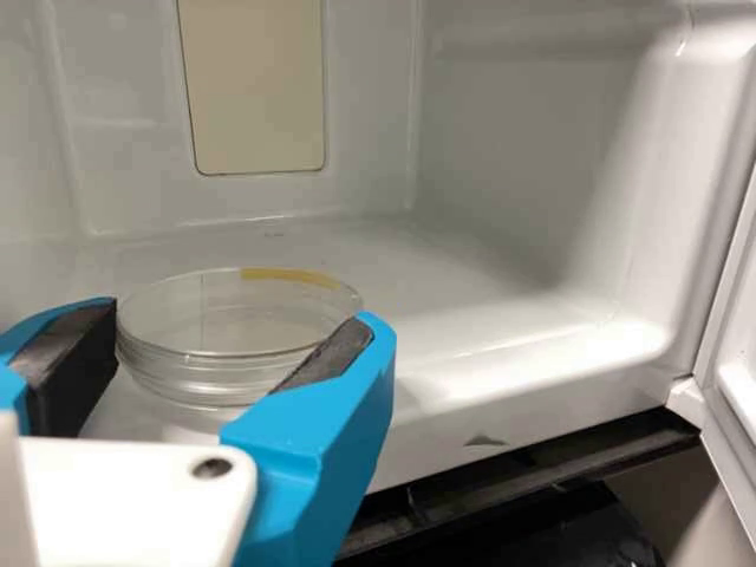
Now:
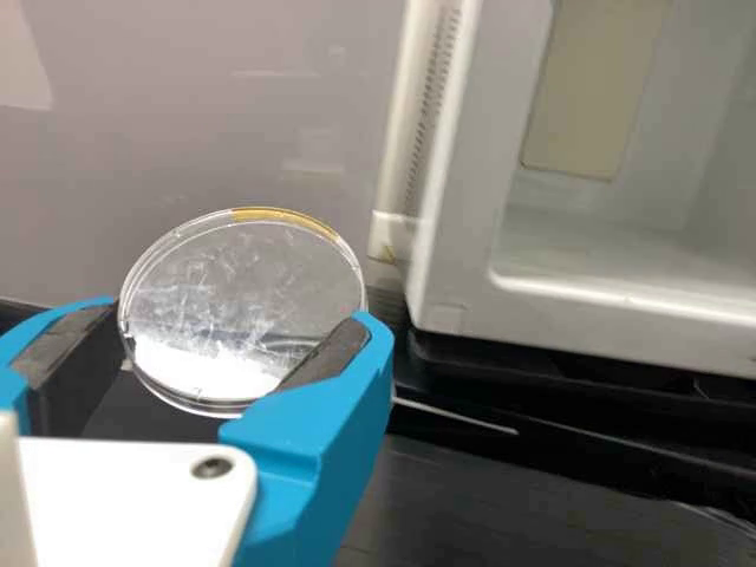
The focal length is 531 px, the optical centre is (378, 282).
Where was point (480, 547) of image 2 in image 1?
out of view
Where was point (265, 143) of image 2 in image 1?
out of view
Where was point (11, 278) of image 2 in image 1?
out of view
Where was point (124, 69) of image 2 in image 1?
out of view
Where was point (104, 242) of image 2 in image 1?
out of view
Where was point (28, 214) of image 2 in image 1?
out of view
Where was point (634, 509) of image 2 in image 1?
out of view
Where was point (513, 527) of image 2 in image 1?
out of view
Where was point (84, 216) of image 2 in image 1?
out of view
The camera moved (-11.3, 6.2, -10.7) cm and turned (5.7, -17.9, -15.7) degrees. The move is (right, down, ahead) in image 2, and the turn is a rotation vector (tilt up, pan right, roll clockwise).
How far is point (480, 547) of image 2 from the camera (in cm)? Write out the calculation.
Match in image 1: out of view, so can't triangulate
Depth by eye ≈ 20.9 cm
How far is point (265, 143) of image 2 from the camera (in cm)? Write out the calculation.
Match in image 1: out of view, so can't triangulate
Depth by eye ≈ 37.0 cm
